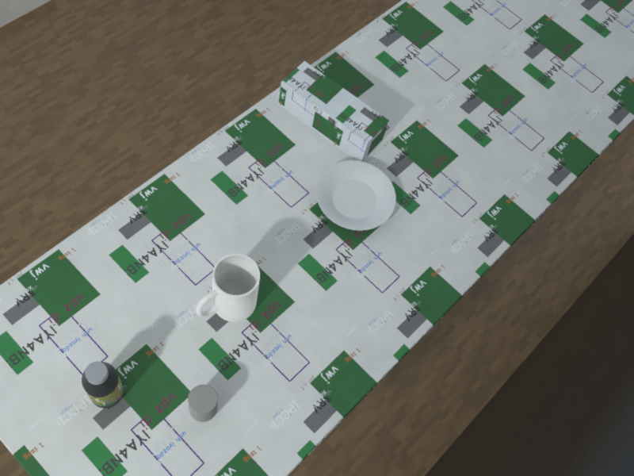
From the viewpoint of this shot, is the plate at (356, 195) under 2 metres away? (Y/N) Y.
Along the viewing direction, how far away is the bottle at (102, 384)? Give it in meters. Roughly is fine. 1.0 metres.
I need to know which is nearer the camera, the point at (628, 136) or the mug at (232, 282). The mug at (232, 282).
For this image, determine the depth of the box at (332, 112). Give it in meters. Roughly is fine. 1.3 metres.
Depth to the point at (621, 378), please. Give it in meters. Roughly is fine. 0.9 metres.
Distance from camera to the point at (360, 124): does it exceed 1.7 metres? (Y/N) N.
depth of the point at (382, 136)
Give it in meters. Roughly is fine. 1.3 metres.
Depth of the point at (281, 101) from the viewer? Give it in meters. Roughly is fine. 1.4 metres.
